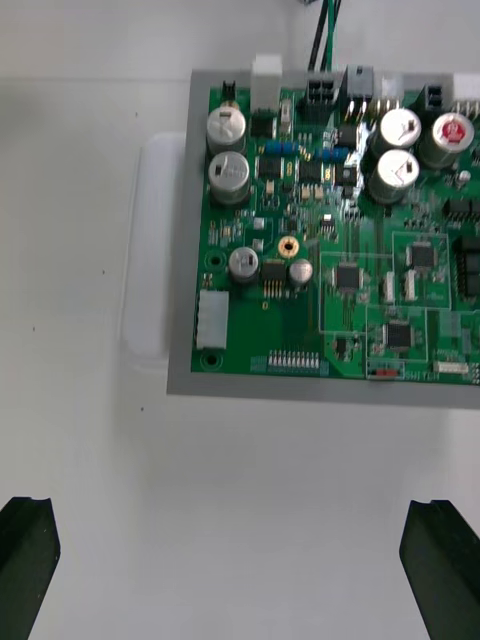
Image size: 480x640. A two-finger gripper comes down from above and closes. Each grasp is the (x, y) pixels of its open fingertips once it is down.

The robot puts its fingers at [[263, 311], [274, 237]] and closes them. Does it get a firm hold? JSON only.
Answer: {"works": true}

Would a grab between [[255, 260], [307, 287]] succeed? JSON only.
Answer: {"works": false, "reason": "finger_hits_object"}

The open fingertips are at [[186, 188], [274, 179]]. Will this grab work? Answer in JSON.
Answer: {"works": true}

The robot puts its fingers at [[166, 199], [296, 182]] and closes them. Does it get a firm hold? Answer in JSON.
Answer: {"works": true}

